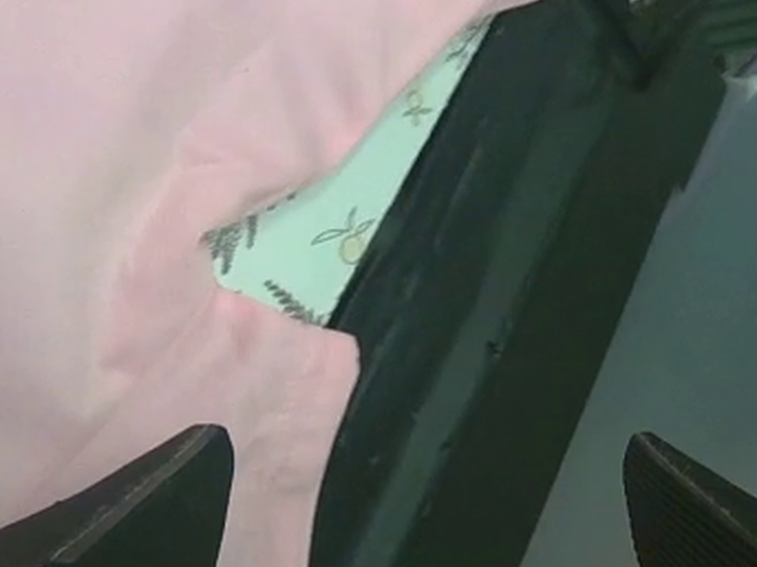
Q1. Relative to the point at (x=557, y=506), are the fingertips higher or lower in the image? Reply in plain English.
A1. In the image, the fingertips appear higher than the point at (x=557, y=506).

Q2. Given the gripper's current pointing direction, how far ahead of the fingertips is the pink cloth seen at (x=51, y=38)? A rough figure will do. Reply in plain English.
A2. Looking down the gripper's axis, the fingertips are behind the pink cloth seen at (x=51, y=38) by 9 centimetres.

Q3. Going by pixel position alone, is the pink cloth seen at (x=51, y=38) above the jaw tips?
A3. Yes.

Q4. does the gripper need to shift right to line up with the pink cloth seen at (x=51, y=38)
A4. no

